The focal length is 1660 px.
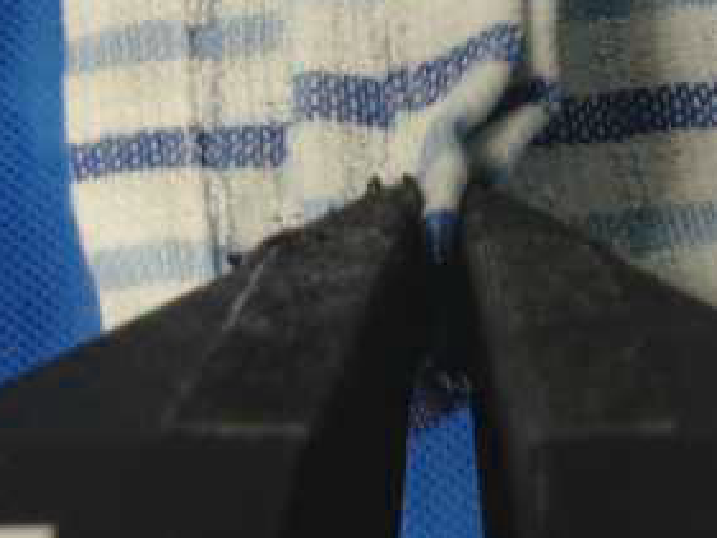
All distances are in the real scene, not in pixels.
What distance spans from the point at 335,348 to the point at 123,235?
0.312 feet

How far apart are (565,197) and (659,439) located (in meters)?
0.106

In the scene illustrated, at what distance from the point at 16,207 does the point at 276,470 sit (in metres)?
0.132

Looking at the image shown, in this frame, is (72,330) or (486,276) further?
(72,330)

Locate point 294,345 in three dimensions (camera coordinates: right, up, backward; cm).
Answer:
(-0.4, -0.5, -10.7)

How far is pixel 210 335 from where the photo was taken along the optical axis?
10.9 centimetres

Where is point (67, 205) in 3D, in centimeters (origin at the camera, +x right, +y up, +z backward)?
(-3.6, 0.8, -20.8)

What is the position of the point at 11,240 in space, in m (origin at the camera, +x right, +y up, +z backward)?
(-0.043, 0.004, -0.211)

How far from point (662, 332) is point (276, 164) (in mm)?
91

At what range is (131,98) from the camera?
7.78 inches

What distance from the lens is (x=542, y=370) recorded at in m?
0.099

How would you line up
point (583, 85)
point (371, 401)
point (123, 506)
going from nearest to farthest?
point (123, 506) < point (371, 401) < point (583, 85)

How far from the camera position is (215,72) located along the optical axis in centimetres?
19.4

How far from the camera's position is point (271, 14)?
0.192 meters

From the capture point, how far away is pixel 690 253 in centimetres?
18.9

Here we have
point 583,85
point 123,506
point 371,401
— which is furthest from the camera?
point 583,85

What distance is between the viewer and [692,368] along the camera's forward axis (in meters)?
0.098

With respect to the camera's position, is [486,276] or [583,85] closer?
[486,276]

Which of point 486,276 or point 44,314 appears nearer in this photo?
point 486,276

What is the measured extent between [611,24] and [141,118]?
0.185 feet

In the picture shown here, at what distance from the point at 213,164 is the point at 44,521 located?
0.114 metres

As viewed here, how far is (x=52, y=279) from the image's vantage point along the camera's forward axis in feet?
0.684

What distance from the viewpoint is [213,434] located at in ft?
0.299
